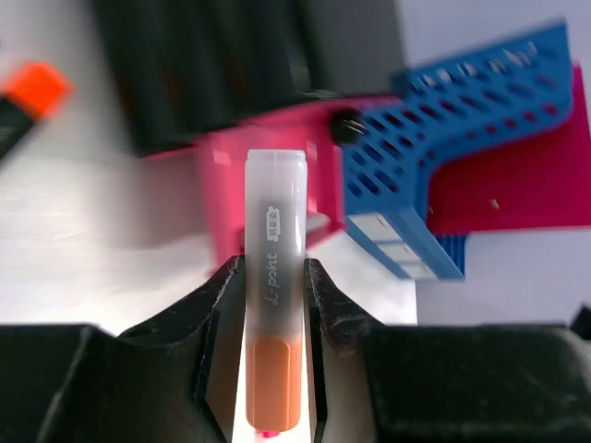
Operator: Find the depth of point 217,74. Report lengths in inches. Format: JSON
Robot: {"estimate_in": 7.8}
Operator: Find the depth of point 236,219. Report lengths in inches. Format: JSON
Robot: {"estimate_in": 10.6}
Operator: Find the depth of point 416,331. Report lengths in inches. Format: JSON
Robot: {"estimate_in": 1.3}
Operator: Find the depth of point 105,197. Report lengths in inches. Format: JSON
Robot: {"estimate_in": 11.0}
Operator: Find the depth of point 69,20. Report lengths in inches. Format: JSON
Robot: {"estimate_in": 10.6}
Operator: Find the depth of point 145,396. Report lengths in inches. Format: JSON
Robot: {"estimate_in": 2.0}
